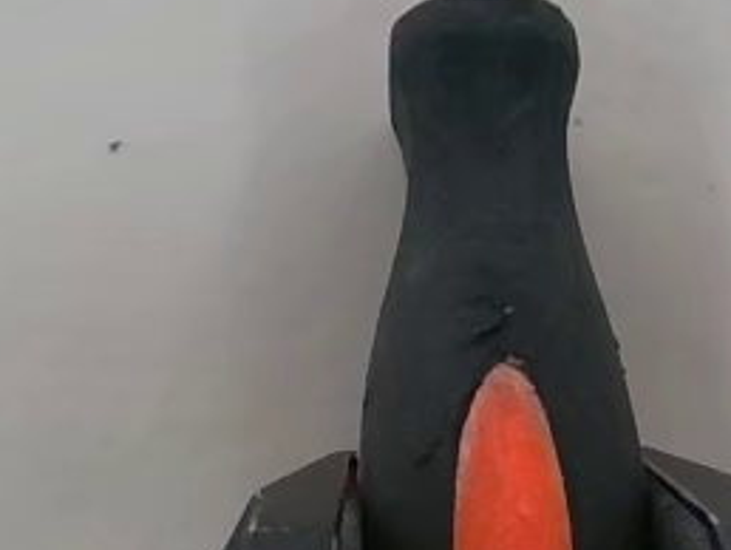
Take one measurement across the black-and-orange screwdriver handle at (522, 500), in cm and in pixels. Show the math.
Real size ~ 2.1 cm
Edge pixels: (361, 502), (644, 500)
Size in the image = sqrt((644 - 361)**2 + (502 - 500)**2) = 283 px
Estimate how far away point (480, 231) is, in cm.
9.0
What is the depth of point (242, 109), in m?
0.12
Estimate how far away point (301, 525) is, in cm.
7.7
